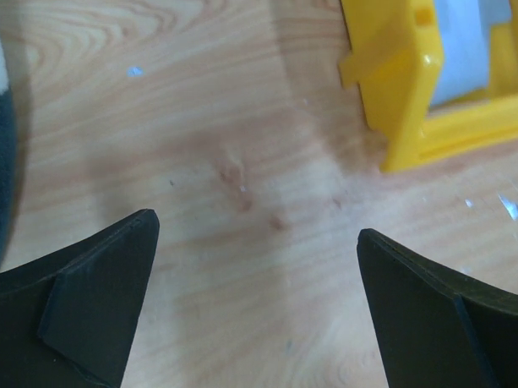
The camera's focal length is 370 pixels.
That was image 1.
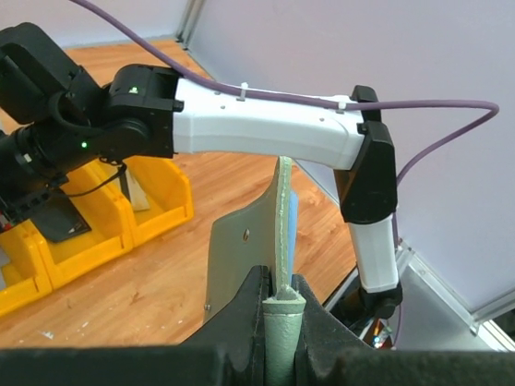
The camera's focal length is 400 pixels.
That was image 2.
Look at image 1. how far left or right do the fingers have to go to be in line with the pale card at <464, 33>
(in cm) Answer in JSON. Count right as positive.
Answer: {"right_cm": 11.7}
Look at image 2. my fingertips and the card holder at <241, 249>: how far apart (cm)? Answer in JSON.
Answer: {"result_cm": 3.7}
